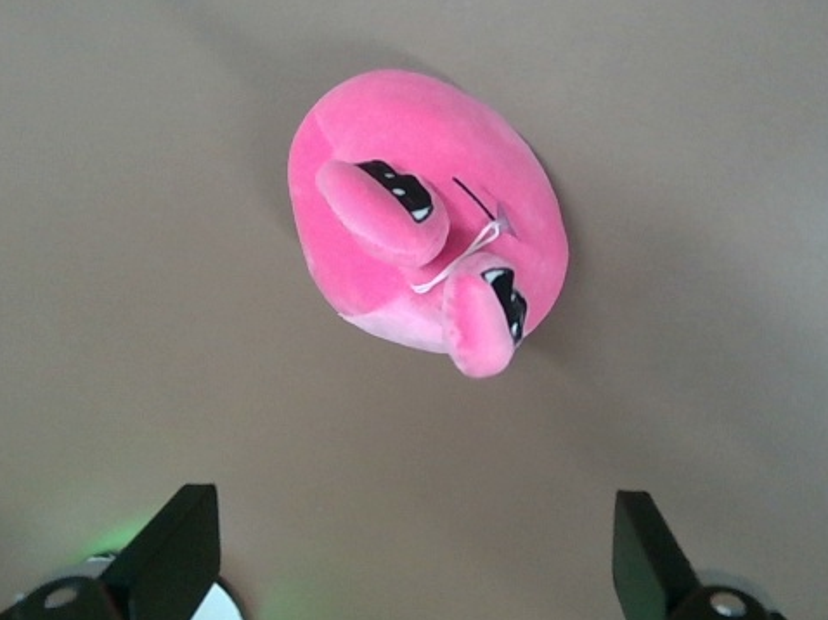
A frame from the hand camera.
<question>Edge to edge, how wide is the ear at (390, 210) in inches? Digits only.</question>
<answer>2.3</answer>
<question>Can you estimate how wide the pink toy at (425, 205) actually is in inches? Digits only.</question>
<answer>6.8</answer>
